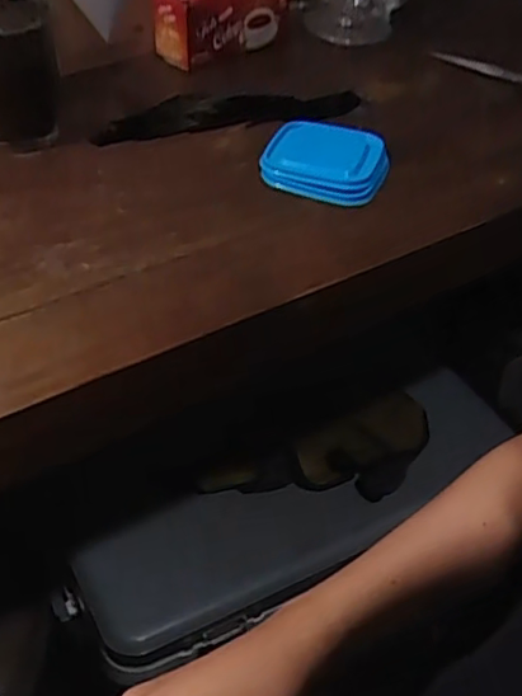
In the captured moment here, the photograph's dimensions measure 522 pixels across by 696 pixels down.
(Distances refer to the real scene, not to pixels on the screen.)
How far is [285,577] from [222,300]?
0.953 feet

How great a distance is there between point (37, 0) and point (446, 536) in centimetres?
51.0

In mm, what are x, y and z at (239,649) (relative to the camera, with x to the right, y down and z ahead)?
(-11, 152, 357)

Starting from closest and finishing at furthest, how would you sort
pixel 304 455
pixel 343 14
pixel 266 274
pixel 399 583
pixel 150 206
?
pixel 399 583 → pixel 266 274 → pixel 150 206 → pixel 304 455 → pixel 343 14

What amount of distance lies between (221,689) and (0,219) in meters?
0.39

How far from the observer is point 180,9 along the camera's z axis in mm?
723

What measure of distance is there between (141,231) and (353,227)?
163mm

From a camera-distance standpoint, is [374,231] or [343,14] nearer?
[374,231]

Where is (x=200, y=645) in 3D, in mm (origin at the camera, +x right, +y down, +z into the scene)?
(-54, 267, 639)

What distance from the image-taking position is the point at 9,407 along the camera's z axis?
43.1 cm

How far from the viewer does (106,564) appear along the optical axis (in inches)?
25.68

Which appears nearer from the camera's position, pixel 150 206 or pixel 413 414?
pixel 150 206

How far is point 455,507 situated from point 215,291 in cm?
22.3

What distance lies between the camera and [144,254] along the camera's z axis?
54.3cm

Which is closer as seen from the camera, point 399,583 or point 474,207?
point 399,583

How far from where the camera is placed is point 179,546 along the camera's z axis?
67.4 centimetres

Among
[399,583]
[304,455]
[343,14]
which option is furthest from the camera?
[343,14]

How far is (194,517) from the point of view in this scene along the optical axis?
2.290ft

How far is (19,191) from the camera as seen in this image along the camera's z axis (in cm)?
59.5

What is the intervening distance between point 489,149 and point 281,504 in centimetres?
38.7

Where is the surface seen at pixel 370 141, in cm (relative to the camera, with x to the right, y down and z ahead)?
(9.6, -17.7, 65.5)

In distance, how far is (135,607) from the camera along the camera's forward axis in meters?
0.63

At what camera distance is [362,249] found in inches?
22.04
